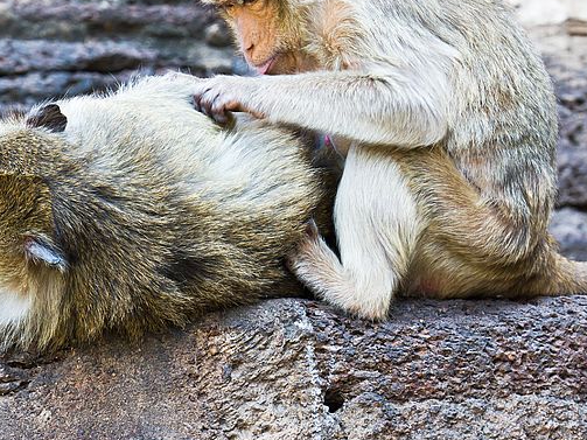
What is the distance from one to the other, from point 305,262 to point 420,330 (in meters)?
0.37

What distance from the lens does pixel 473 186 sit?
3445 millimetres

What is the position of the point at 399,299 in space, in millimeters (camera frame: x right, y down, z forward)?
(309, 231, 3509)

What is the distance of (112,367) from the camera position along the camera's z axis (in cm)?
323

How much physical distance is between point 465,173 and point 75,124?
112cm

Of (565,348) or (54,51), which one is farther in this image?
(54,51)

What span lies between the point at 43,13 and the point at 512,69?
8.70ft

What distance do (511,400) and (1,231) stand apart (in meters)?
1.47

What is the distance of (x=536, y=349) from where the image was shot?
3.42 m

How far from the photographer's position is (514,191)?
3485mm

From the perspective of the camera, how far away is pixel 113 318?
124 inches

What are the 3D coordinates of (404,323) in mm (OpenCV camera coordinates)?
(306, 287, 3333)

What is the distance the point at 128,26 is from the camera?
556 centimetres

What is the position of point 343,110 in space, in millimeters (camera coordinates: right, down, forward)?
(137, -300, 3264)

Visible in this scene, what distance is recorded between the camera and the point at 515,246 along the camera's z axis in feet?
11.5

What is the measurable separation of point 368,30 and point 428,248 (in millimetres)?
645

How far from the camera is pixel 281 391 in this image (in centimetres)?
317

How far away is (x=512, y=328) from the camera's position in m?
3.43

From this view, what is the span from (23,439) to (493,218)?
1439 millimetres

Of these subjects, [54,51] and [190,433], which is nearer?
[190,433]
